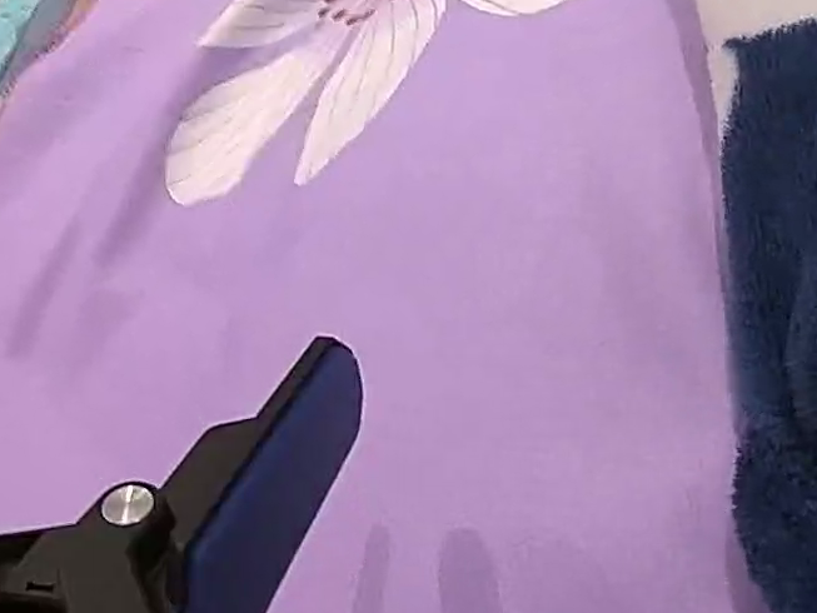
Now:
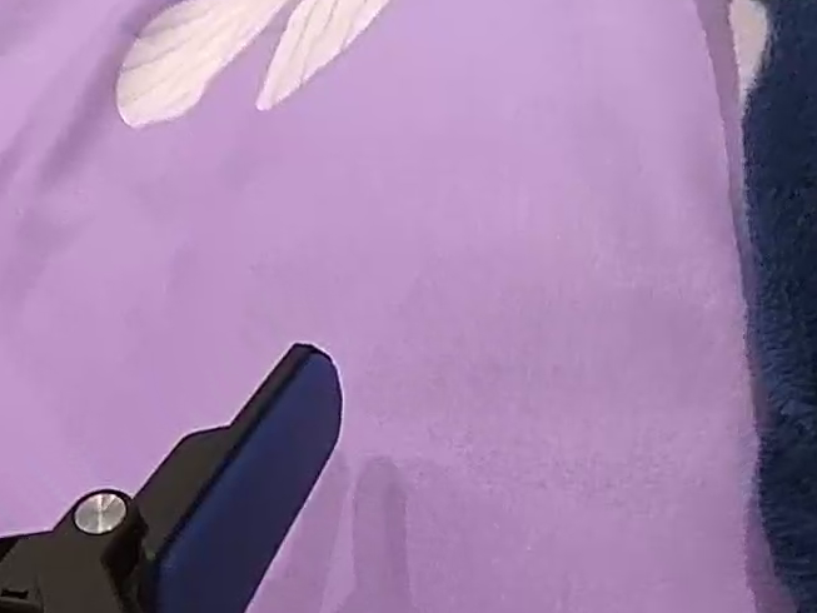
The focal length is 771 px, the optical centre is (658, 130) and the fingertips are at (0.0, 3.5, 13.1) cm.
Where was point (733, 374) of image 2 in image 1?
[719, 405]
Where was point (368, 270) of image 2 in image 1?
[393, 328]
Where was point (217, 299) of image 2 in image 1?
[263, 361]
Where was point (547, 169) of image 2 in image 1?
[552, 225]
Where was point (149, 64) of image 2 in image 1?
[193, 146]
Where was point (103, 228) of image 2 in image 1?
[159, 302]
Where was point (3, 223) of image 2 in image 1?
[66, 301]
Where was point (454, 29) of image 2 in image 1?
[467, 98]
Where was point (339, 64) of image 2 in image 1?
[365, 137]
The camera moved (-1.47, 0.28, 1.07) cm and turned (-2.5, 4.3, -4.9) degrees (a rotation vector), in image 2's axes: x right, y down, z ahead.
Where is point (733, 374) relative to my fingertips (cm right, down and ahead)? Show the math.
Match in image 1: (719, 405)
Lens distortion: small
With the camera's turn undone = (719, 405) rotated by (2.5, -4.3, 4.9) degrees = (639, 369)
Disparity in x = 639 - 733 = -94 px
Pixels from centre = 639 - 658 = -19 px
Depth = (focal length × move right - pixels from centre × move ahead) / disparity = (771 × (-1.47) - (-19) × 1.07) / (-94) = (-1133.37 - (-20.33)) / (-94) = -1113.04 / (-94) = 11.8 cm
Right of the camera ≈ 1.2 cm
Down from the camera ≈ 3.9 cm
Offset = (right, down, depth) - fingertips = (1.2, 3.9, 11.8) - (0.0, 3.5, 13.1) = (1.2, 0.4, -1.3) cm
Between the fingers? yes
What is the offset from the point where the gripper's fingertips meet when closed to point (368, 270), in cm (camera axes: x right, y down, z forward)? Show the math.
Match in image 1: (393, 328)
Lens distortion: large, but it has little effect on this depth
With the camera's turn undone = (393, 328) rotated by (2.5, -4.3, 4.9) degrees = (314, 272)
Disparity in x = 314 - 368 = -54 px
Pixels from centre = 314 - 658 = -344 px
Depth = (focal length × move right - pixels from centre × move ahead) / disparity = (771 × (-1.47) - (-344) × 1.07) / (-54) = (-1133.37 - (-368.08)) / (-54) = -765.29 / (-54) = 14.2 cm
Right of the camera ≈ -5.7 cm
Down from the camera ≈ 2.7 cm
Offset = (right, down, depth) - fingertips = (-5.7, 2.7, 14.2) - (0.0, 3.5, 13.1) = (-5.7, -0.8, 1.1) cm
Between the fingers? no
